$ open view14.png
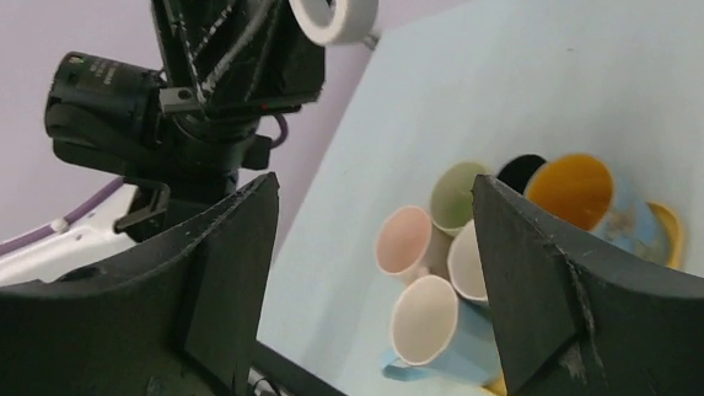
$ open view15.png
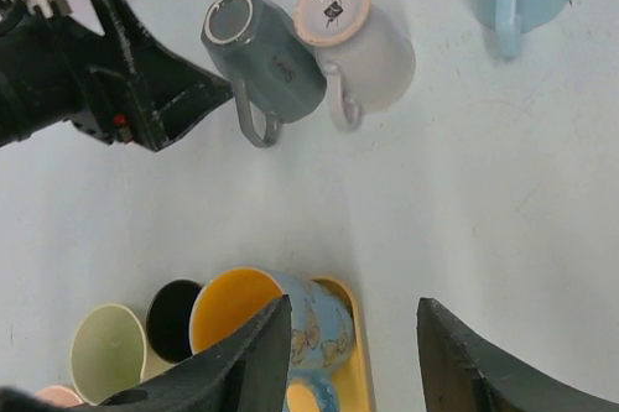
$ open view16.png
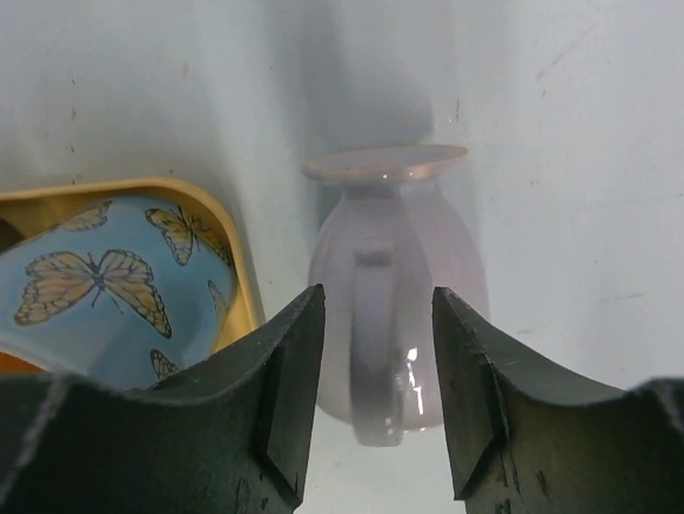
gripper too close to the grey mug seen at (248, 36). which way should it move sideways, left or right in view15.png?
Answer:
right
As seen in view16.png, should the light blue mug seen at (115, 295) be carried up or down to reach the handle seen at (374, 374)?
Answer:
down
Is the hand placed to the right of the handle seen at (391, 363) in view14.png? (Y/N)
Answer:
N
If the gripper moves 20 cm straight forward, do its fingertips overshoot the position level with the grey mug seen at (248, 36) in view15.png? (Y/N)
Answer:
N
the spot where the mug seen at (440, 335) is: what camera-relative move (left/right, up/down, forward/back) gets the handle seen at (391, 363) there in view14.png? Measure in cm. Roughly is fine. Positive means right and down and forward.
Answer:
[+5, -3, -2]
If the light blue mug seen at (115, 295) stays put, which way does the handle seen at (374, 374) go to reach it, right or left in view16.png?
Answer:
left
